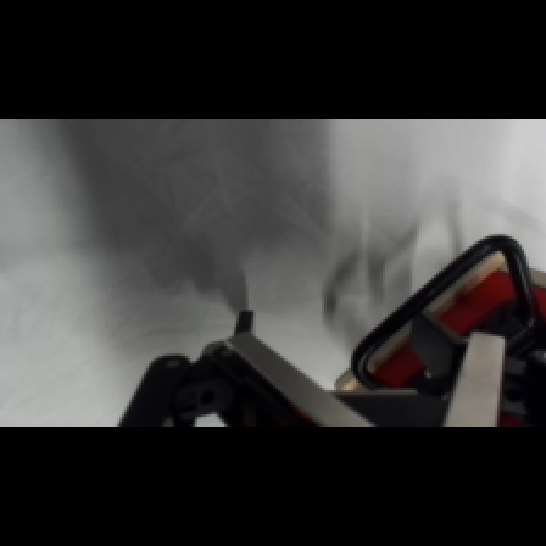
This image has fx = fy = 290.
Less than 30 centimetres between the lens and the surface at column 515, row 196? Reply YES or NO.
YES
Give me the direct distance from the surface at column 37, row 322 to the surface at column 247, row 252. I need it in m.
Around 0.104 metres, point to point.
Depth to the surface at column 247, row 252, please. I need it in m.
That's 0.153 metres.
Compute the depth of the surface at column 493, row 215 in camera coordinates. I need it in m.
It's about 0.187 metres away.
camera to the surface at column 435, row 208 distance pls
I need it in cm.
The surface at column 435, row 208 sits about 17.4 centimetres away.
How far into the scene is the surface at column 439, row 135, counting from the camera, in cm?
That's 15.9 centimetres.
